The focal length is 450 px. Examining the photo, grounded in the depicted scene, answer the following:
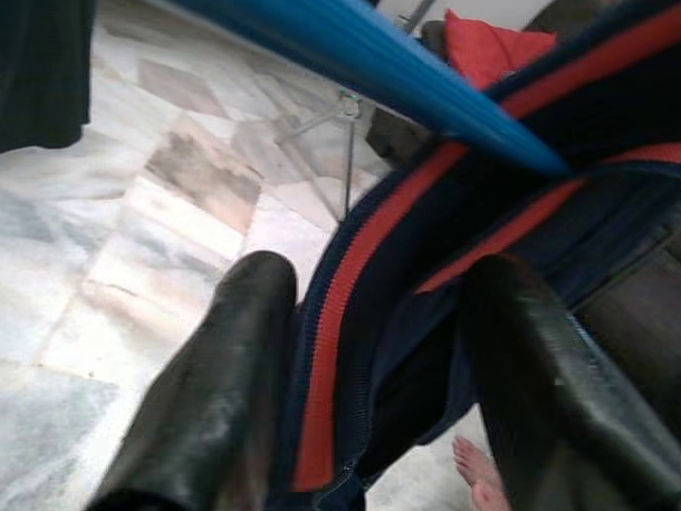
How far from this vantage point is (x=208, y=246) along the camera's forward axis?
1.048 metres

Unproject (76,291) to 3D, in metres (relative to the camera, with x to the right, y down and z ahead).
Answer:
(-0.484, 0.067, 0.816)

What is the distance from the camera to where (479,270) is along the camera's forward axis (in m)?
0.081

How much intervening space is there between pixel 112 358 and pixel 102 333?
53 millimetres

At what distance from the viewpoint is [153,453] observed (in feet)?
0.202

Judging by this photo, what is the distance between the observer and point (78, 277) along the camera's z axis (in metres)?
0.836

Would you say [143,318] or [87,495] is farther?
[143,318]

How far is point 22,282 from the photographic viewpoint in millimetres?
779

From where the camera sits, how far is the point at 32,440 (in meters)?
0.642

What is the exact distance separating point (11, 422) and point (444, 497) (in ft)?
2.596

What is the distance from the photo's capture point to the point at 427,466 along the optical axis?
0.945m

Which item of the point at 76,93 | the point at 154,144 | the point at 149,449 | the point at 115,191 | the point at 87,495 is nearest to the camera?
the point at 149,449

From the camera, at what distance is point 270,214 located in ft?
4.094

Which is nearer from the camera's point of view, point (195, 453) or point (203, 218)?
point (195, 453)

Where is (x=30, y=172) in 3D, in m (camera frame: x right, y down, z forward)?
(-0.644, -0.173, 0.928)

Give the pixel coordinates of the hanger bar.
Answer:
(374, 59)

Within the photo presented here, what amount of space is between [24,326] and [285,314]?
84.1 cm

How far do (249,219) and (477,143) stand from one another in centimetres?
114.5
